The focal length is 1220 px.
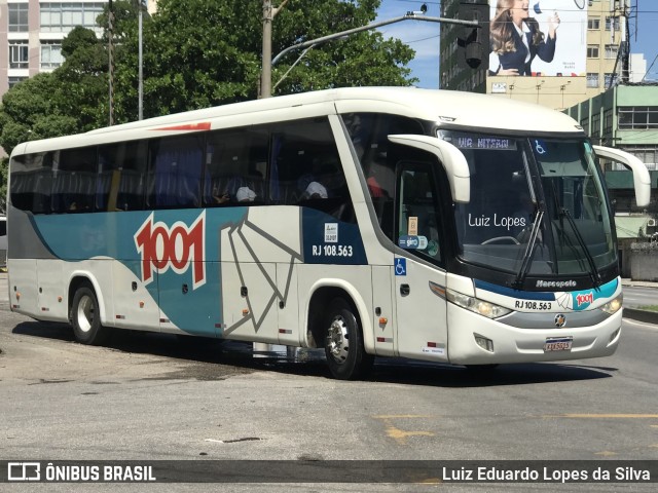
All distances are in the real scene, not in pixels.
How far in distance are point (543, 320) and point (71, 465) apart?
21.1 feet

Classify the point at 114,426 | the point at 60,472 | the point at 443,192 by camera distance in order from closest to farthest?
the point at 60,472, the point at 114,426, the point at 443,192

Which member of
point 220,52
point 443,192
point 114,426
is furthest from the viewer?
point 220,52

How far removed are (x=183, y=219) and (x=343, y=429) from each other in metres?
8.07

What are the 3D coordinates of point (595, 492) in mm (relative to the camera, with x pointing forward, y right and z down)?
(7527, 1651, 1524)

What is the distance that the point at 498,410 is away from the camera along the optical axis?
443 inches

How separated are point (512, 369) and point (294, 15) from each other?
1510 inches

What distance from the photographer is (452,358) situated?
1308cm

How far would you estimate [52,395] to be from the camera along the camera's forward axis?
500 inches

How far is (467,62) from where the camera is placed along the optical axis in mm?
22891

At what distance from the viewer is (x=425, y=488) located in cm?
761

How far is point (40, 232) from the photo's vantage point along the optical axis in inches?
829

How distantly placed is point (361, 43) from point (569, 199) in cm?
4069

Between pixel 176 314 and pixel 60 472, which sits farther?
pixel 176 314

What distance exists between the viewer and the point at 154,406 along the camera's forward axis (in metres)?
11.6

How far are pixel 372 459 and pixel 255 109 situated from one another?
8346 millimetres

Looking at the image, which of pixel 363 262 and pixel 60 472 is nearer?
pixel 60 472

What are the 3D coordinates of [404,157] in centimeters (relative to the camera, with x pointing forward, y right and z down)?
(1354, 84, -99)

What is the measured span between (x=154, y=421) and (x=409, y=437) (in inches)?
91.0

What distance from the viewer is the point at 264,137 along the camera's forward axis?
15.8 m

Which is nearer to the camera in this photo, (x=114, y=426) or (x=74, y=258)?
(x=114, y=426)

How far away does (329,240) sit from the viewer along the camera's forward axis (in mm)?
14594

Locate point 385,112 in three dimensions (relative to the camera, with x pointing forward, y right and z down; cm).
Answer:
(1388, 64, -153)
